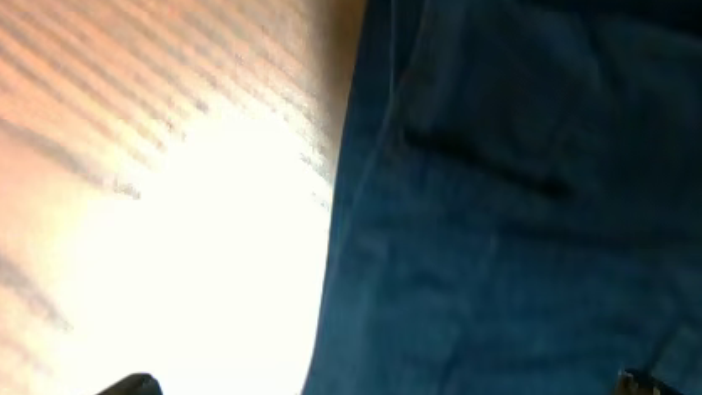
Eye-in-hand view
Query: How far is the point at <395, 205> from where the picture was taken? Roughly is fine. Say it as you would aloud.
Result: Seven inches
Query: How far is the point at <387, 84> from where the picture was taken? Roughly is fine. Say it as you would aloud.
Result: Six inches
Query: How far is the point at <294, 158> from where the picture was taken? Roughly is fine. Say it as you would aloud.
Result: Seven inches
Query: How far is the point at <328, 44> from where the picture was taken? Roughly is fine. Say it as you would aloud.
Result: Six inches
Query: How far is the point at <504, 66> from where the picture was taken? Roughly is fine. Say it as you would aloud.
Result: Six inches
Query: How far is the point at <432, 224> from where the picture was taken? Roughly is fine. Say it as you would aloud.
Result: Seven inches
